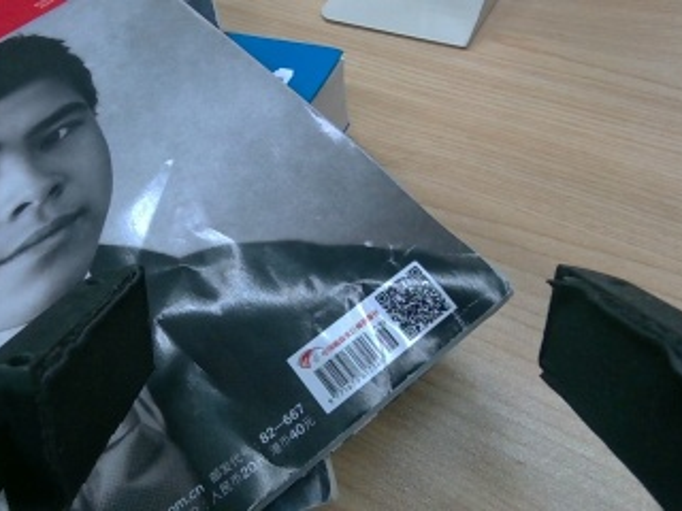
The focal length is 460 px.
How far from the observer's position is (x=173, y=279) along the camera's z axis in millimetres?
115

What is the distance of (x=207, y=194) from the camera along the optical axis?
5.09 inches

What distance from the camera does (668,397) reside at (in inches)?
2.58

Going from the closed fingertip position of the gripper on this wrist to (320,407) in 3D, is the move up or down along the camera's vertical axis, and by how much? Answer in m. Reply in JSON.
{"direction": "down", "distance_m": 0.027}

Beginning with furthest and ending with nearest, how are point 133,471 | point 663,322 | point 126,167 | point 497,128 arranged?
1. point 497,128
2. point 126,167
3. point 133,471
4. point 663,322

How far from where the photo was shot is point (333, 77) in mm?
170

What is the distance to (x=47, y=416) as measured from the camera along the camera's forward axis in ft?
0.189

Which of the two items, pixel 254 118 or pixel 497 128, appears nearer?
pixel 254 118

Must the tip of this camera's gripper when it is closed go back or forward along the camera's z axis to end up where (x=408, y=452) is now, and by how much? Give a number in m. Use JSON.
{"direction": "forward", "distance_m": 0.030}

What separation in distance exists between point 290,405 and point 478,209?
0.373 ft

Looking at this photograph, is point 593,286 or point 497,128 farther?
point 497,128

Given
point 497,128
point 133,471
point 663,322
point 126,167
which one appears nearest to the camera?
point 663,322

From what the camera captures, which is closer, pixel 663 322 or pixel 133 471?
pixel 663 322

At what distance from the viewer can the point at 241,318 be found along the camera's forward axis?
4.28 inches

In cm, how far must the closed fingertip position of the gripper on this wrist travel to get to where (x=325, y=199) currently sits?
2.4

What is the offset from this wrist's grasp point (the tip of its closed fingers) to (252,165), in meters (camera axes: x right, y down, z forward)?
(-0.025, -0.032, 0.019)

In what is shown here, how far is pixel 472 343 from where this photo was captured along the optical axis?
157mm

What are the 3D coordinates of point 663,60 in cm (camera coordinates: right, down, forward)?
(13.6, -8.2, 20.6)

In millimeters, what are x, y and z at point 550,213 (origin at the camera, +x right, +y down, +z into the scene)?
(77, -15, 176)

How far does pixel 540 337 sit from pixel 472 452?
43 millimetres

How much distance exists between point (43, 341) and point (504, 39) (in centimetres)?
23.2

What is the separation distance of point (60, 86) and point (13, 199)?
50 millimetres

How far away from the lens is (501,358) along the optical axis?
153 mm

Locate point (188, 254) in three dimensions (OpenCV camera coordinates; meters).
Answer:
(-0.040, 0.000, 0.120)

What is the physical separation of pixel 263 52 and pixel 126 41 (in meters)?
0.052

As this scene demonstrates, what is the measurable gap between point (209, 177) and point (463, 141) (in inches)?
4.46

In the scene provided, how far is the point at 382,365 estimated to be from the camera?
104mm
